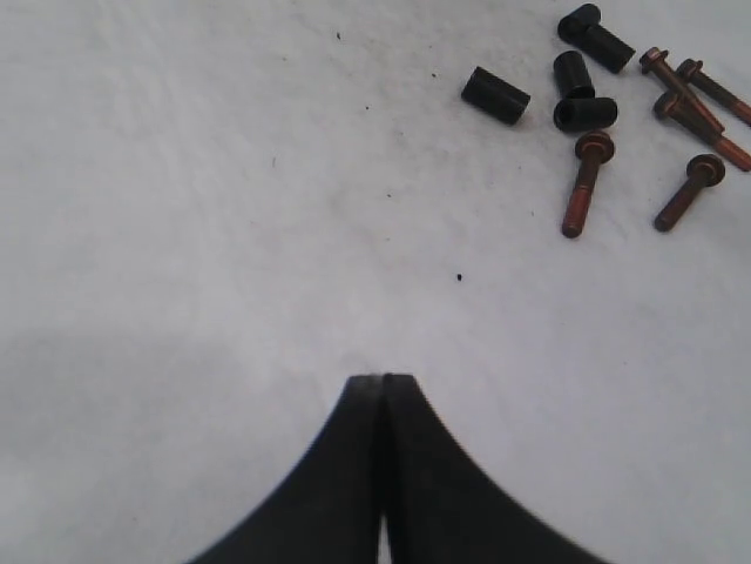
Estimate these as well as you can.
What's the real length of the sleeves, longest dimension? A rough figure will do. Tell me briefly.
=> Around 3 centimetres, longest side.
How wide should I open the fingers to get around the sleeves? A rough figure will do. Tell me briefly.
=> I'd estimate 2 centimetres.
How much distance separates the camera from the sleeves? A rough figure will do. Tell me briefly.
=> The sleeves sits about 30 centimetres away.
